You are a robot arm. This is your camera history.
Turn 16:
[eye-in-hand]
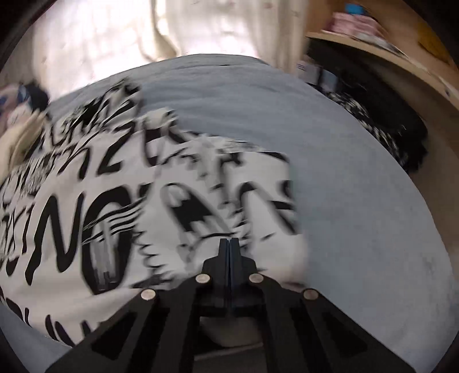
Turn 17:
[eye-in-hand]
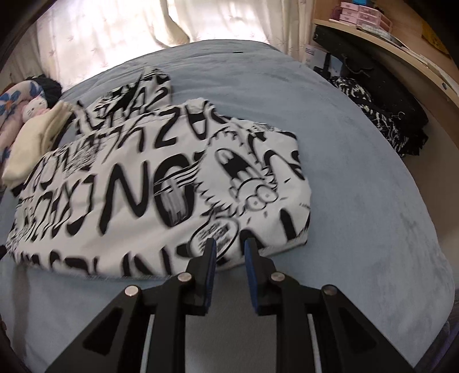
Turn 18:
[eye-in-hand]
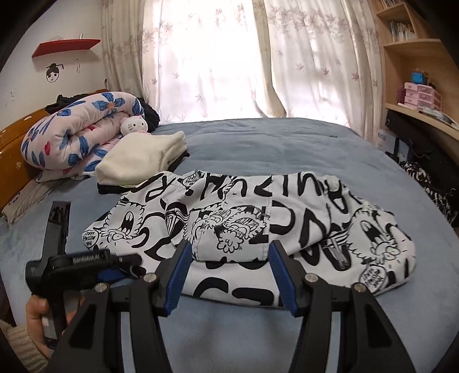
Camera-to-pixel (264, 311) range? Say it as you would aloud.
nineteen centimetres
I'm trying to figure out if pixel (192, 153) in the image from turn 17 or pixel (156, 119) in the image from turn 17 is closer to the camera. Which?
pixel (192, 153) in the image from turn 17
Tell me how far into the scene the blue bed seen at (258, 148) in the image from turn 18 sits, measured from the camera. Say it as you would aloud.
sixty-four centimetres
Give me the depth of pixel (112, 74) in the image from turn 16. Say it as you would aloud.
seventy-three centimetres
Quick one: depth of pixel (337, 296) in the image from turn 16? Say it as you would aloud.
ten centimetres
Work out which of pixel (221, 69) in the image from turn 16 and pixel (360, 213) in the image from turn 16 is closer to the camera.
pixel (360, 213) in the image from turn 16
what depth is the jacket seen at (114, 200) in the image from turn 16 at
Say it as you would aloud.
fourteen centimetres
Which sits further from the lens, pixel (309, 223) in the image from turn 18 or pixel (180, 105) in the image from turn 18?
pixel (180, 105) in the image from turn 18
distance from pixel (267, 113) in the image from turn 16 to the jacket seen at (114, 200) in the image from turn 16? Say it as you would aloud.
twenty-eight centimetres
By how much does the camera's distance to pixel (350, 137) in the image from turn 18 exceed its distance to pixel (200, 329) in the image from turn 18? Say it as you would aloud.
fifty-eight centimetres
